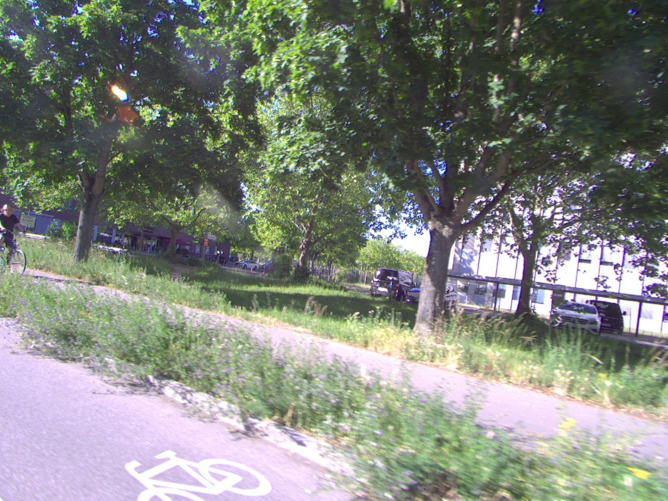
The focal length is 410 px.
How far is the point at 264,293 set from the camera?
19029 mm

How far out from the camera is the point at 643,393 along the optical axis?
589 centimetres

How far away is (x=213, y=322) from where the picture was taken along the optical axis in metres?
7.88

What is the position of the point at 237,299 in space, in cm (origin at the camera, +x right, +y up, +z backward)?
(-348, -170, -1464)

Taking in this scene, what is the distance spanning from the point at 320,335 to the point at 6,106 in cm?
1018

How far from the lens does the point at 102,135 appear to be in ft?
35.6

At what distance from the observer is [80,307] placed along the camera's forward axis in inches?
220

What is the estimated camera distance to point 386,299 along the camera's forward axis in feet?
66.1

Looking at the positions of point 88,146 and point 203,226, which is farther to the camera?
point 203,226

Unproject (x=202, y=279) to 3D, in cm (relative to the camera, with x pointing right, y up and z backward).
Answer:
(-695, -150, -2141)

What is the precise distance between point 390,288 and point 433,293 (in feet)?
39.7

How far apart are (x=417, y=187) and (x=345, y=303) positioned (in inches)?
454

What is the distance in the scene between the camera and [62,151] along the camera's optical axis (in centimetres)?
1068

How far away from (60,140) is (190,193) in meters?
4.33

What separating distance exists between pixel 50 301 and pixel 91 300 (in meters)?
0.92

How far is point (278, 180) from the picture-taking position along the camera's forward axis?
804cm

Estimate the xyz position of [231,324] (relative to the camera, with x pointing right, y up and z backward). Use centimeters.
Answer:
(-201, -141, -800)

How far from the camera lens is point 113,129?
36.2 ft

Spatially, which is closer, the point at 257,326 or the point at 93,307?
the point at 93,307

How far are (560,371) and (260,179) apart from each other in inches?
749

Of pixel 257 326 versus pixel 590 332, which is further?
pixel 590 332

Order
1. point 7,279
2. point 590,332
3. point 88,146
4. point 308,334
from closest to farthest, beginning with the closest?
point 7,279 < point 308,334 < point 88,146 < point 590,332

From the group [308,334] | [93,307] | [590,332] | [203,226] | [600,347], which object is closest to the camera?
[93,307]
